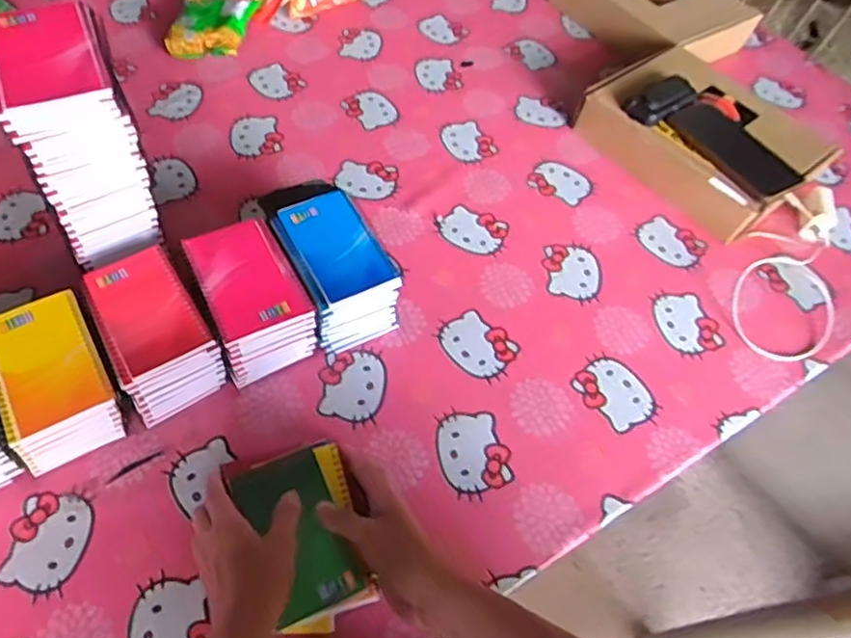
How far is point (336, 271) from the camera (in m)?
0.641
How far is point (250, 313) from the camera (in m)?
0.609
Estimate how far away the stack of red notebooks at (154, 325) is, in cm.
63.4
